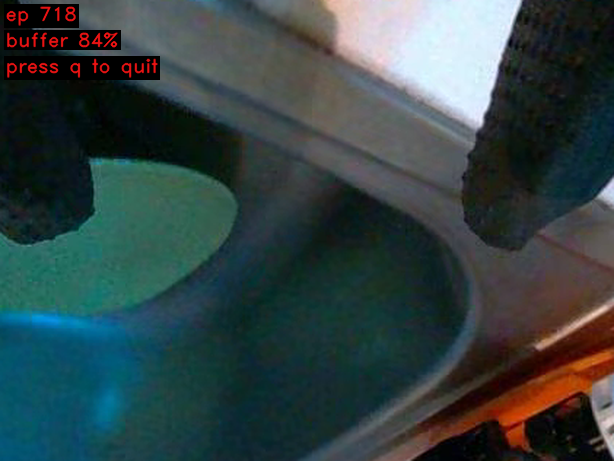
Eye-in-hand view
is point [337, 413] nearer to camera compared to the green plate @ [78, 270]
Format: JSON {"value": true}
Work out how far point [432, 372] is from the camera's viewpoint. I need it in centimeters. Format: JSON {"value_cm": 29.3}
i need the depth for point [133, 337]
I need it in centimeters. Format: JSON {"value_cm": 47.4}
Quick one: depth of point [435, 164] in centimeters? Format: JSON {"value_cm": 16.7}
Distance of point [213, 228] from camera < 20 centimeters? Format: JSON {"value": false}
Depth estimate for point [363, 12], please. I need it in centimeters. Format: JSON {"value_cm": 12.9}
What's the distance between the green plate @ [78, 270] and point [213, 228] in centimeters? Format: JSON {"value_cm": 10.3}
